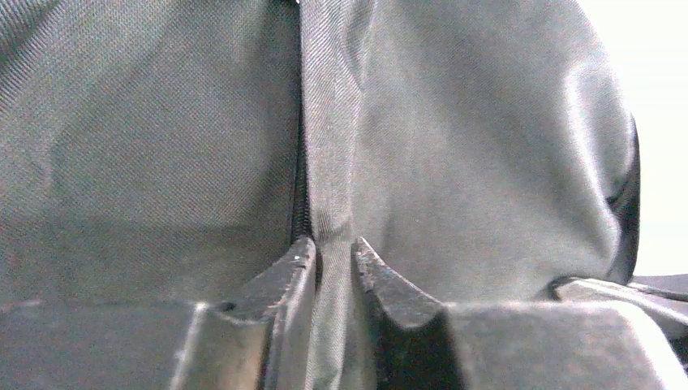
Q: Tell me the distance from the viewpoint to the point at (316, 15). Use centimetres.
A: Somewhere near 13.0 centimetres.
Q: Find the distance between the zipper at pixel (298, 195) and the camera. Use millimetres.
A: 143 millimetres, roughly.
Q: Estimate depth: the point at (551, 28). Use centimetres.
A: It's 17.8 centimetres away.
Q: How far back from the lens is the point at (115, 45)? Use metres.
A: Approximately 0.115 metres.
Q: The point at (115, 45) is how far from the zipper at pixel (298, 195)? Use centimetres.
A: Best guess: 8.1 centimetres.
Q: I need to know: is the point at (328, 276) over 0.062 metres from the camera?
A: Yep
